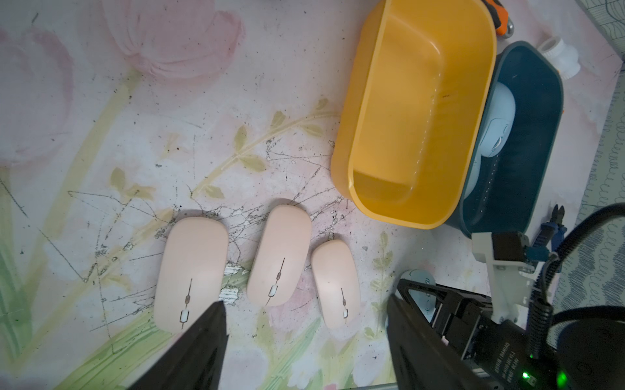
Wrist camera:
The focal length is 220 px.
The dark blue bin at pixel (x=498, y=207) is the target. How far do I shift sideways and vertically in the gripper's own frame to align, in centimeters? right by 31.3, down by 9.9
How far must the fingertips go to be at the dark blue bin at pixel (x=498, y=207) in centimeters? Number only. 41.1
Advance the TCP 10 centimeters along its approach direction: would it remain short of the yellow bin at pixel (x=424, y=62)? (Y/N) Y
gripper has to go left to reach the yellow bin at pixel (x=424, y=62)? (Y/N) N
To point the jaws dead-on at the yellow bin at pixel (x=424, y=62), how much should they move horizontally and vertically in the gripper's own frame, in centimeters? right by 15.7, up by 9.9
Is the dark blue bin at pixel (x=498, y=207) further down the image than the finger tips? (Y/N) N
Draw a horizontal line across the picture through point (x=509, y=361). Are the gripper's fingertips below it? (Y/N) N
